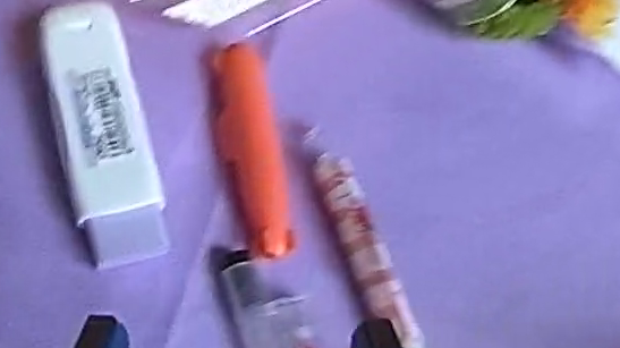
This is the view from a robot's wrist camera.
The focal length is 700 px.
Operator: If the photo is rotated 180 degrees, on which side of the patterned pen at 368,228 does the white correction tape at 102,132 appear, right or left?
1: right
2: left
Robot: 1
Operator: If a vertical line swept across the image from left to right, which would it hit last: the patterned pen at 368,228 or the white correction tape at 102,132?
1: the white correction tape
2: the patterned pen
Robot: 2
